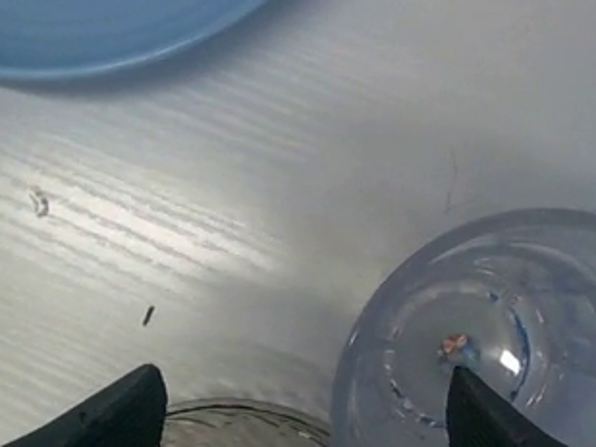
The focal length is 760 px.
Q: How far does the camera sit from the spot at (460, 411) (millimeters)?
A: 124
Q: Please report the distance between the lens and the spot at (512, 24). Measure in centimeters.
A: 23.1
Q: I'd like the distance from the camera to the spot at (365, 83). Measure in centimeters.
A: 23.2
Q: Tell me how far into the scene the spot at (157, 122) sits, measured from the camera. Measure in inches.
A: 9.1
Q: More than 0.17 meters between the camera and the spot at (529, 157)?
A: Yep.
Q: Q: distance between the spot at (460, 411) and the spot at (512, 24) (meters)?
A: 0.145
